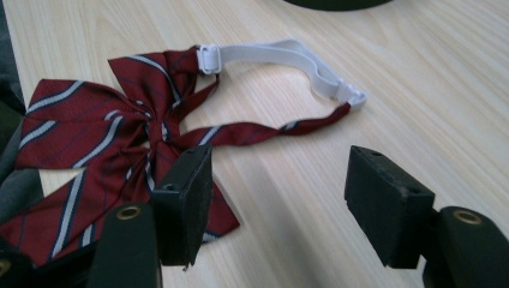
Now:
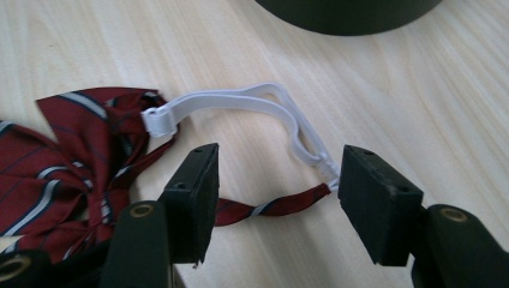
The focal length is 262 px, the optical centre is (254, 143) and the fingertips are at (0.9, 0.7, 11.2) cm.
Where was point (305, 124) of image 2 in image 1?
[322, 65]
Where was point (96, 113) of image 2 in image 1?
[155, 66]
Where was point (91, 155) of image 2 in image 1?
[150, 95]
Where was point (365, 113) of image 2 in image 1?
[369, 60]
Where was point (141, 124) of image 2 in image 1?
[195, 60]
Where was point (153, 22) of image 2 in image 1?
[193, 13]
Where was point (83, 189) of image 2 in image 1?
[144, 118]
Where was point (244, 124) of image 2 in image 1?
[272, 74]
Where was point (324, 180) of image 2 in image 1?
[344, 101]
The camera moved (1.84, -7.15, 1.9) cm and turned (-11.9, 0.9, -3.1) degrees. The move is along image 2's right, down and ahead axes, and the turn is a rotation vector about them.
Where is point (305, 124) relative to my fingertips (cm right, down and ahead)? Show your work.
Same point in image 1: (322, 65)
Lens distortion: small
Corrected for the turn = (322, 65) rotated by (11.9, -0.9, 3.1) degrees = (329, 6)
Shift in y = 6 - 124 = -118 px
Pixels from centre = 6 - 143 = -137 px
Depth = (focal length × move down - pixels from centre × move ahead) / shift = (262 × (-7.15) - (-137) × 1.9) / (-118) = (-1873.3 - (-260.3)) / (-118) = -1613 / (-118) = 13.7 cm
Right of the camera = (x - centre x) × depth / focal length = (305 - 254) × 13.7 / 262 = 2.7 cm
Down from the camera = (y - centre y) × depth / focal length = (124 - 143) × 13.7 / 262 = -1.0 cm
Offset = (right, down, depth) - fingertips = (2.7, -1.0, 13.7) - (0.9, 0.7, 11.2) = (1.8, -1.7, 2.5) cm
Would the fingertips close on that exact spot? no
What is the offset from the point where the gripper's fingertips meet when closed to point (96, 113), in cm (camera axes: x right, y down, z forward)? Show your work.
Same point in image 1: (155, 66)
Lens distortion: small
Corrected for the turn = (155, 66) rotated by (11.9, -0.9, 3.1) degrees = (147, -5)
Shift in y = -5 - 113 = -118 px
Pixels from centre = -5 - 143 = -148 px
Depth = (focal length × move down - pixels from centre × move ahead) / shift = (262 × (-7.15) - (-148) × 1.9) / (-118) = (-1873.3 - (-281.2)) / (-118) = -1592.1 / (-118) = 13.5 cm
Right of the camera = (x - centre x) × depth / focal length = (96 - 254) × 13.5 / 262 = -8.1 cm
Down from the camera = (y - centre y) × depth / focal length = (113 - 143) × 13.5 / 262 = -1.5 cm
Offset = (right, down, depth) - fingertips = (-8.1, -1.5, 13.5) - (0.9, 0.7, 11.2) = (-9.0, -2.2, 2.3) cm
Would the fingertips close on that exact spot? no
